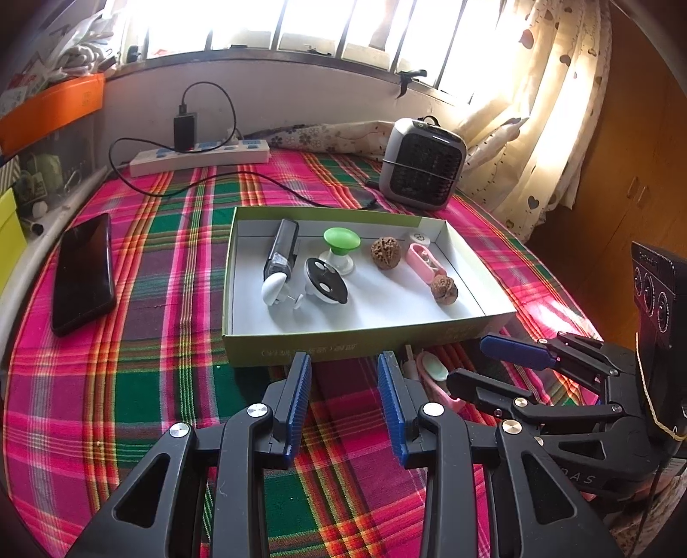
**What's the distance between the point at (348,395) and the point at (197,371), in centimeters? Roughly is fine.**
Looks like 10 centimeters.

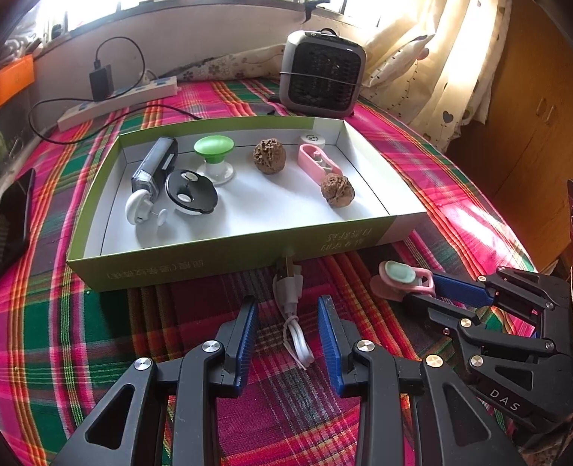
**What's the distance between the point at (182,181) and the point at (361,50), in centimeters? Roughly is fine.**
Looks like 30 centimeters.

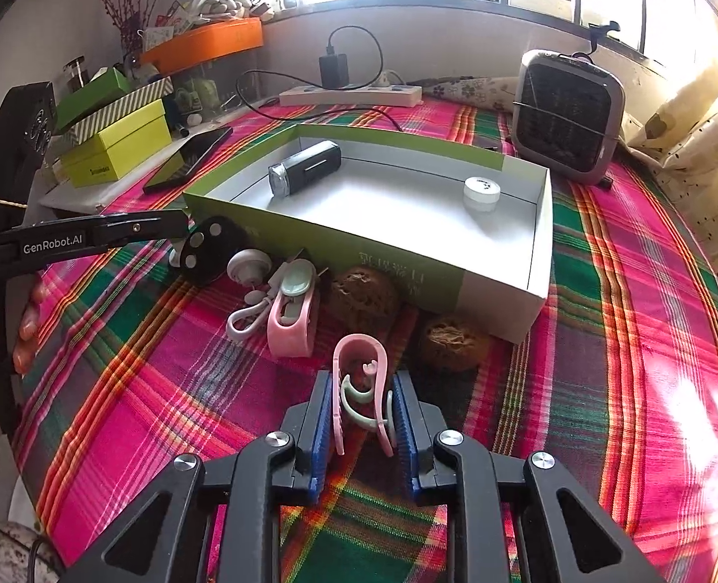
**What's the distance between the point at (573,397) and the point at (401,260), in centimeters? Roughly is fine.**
Looks like 11 centimeters.

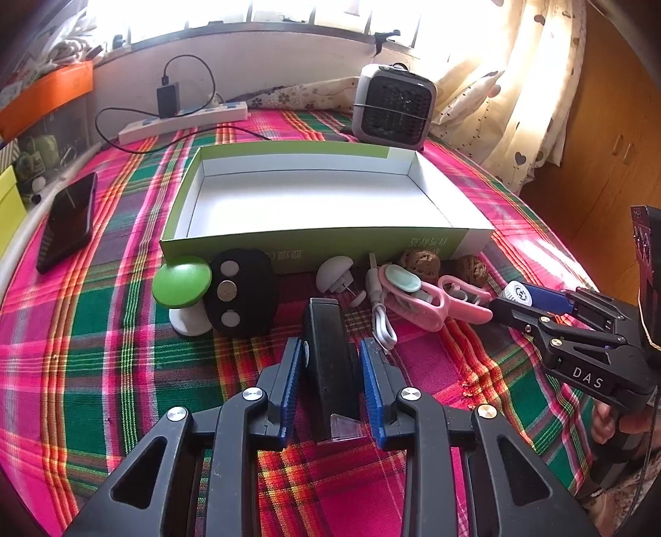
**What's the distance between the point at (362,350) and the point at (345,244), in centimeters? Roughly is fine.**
Looks like 7 centimeters.

